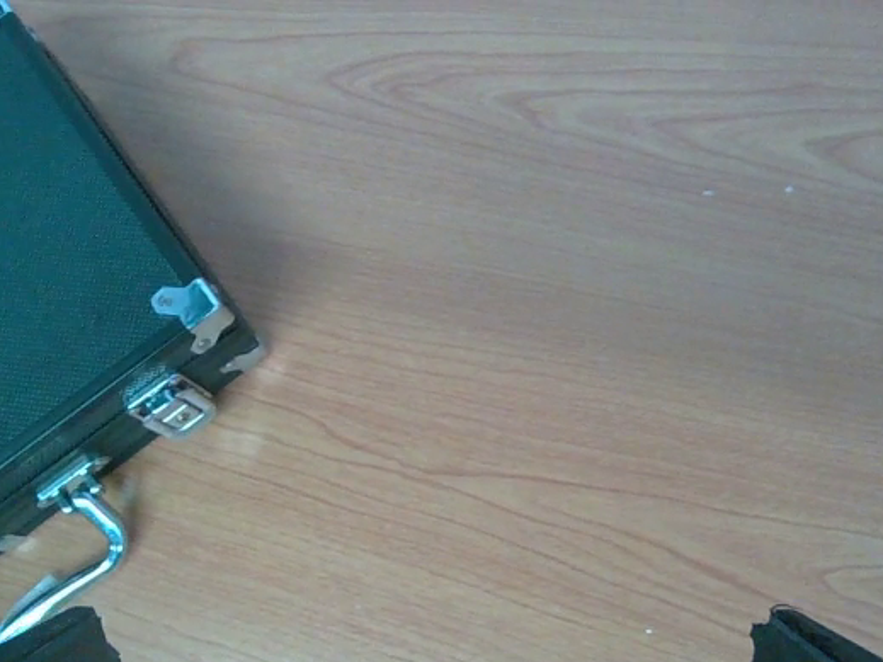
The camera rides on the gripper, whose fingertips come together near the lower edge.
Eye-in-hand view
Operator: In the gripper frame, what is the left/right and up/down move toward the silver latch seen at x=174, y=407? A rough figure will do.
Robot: Left: 11 centimeters; down: 5 centimeters
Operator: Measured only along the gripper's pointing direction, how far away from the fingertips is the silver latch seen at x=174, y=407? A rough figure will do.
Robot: About 18 centimeters
